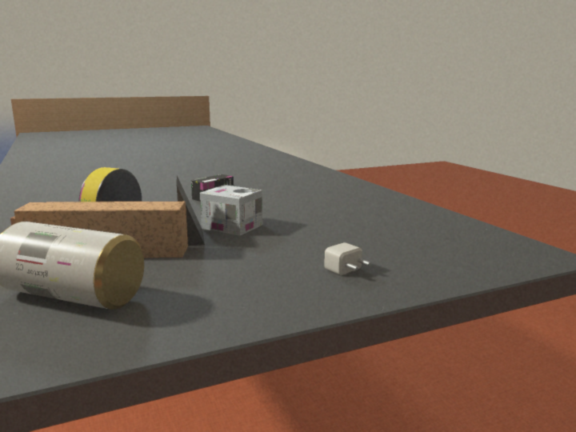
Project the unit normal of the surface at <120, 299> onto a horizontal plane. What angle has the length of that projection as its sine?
89°.
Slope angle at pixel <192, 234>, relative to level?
90°.
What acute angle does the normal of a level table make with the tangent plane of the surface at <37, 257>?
29°.
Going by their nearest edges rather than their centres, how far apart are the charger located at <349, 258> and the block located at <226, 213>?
15.3 cm.
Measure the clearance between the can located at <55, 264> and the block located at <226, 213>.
18.7 cm.
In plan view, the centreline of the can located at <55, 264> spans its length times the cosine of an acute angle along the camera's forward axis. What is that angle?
70°.
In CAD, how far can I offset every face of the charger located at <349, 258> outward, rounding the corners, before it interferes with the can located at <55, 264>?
18.3 cm.
